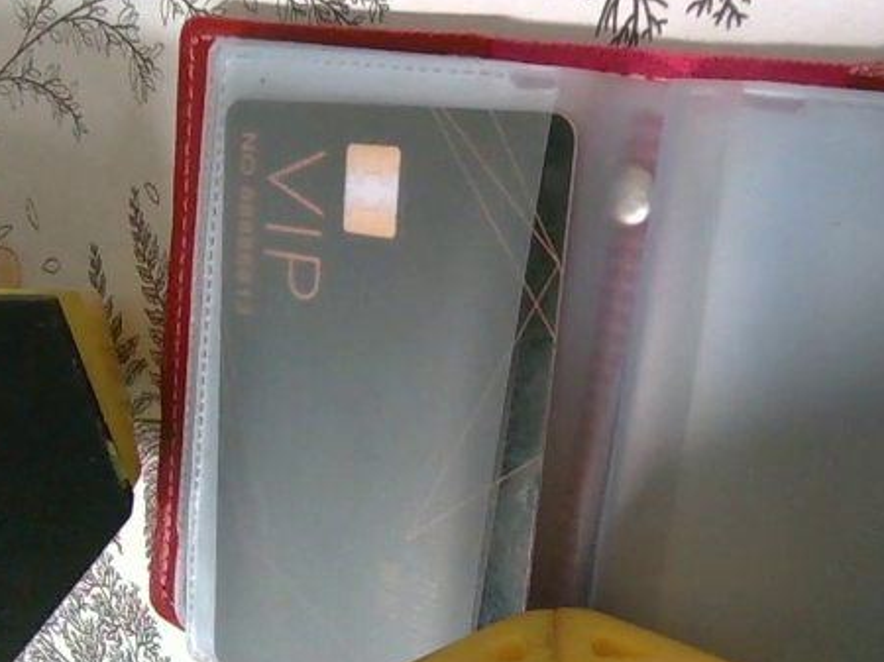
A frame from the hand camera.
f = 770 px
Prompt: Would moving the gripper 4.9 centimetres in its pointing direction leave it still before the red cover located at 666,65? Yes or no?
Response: No

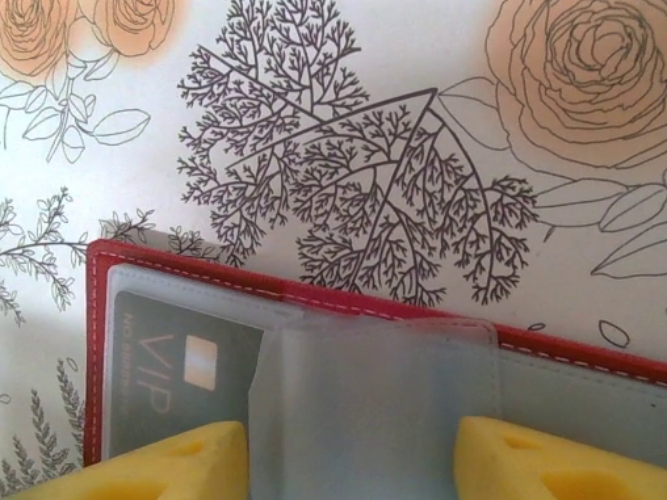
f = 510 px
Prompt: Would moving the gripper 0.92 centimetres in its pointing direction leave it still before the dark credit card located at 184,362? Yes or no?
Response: Yes

